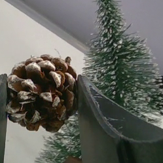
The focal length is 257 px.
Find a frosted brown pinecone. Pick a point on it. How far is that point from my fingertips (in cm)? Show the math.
Where the fingertips would meet: pixel (44, 82), depth ≈ 14.9 cm
Frosted brown pinecone: pixel (42, 92), depth ≈ 12.9 cm
Ahead = object depth − fingertip depth = 12.9 − 14.9 = -2.0 cm
Right of the fingertips ≈ -0.1 cm
Down from the fingertips ≈ 0.2 cm
Distance = √(ahead² + right² + down²) = √((-2.0)² + (-0.1)² + 0.2²) = 2.0 cm
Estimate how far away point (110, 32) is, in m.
0.209
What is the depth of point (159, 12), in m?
0.597
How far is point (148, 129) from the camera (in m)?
0.070
